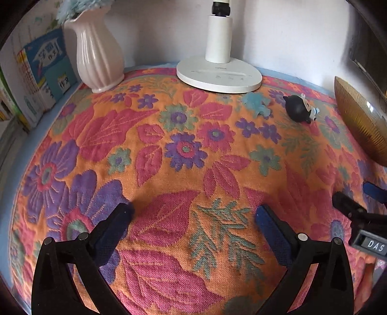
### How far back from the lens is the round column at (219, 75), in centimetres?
About 20.8 centimeters.

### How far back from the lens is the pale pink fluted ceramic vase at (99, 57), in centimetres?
About 16.5 centimeters.

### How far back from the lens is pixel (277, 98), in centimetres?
About 20.2 centimeters.

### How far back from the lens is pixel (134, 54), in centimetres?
About 28.7 centimeters.

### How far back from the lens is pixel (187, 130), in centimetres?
About 15.6 centimeters.

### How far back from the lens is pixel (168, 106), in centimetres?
About 17.9 centimeters.

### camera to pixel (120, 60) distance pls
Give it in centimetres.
About 20.6 centimeters.

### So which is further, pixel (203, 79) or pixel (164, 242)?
Pixel (203, 79).

